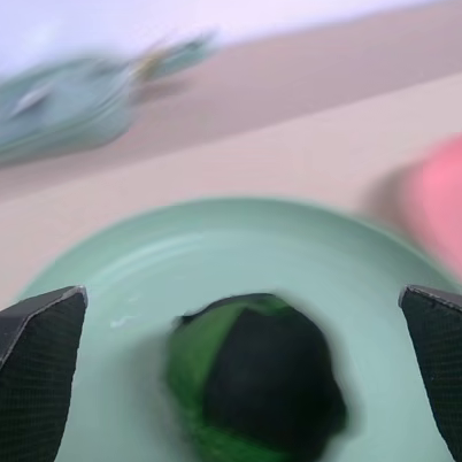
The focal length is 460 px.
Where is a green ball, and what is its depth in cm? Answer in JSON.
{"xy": [254, 390], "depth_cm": 12.8}
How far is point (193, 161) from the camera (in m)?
0.308
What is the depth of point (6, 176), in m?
0.315
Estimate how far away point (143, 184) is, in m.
0.291
